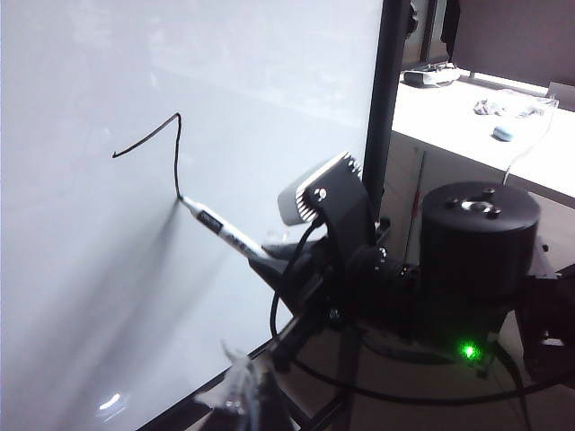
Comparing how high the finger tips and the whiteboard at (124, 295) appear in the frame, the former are lower.
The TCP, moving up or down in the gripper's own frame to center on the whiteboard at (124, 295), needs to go 0.185 m down.
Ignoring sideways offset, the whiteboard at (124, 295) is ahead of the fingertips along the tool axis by 0.249 m.
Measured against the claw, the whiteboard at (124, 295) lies left.
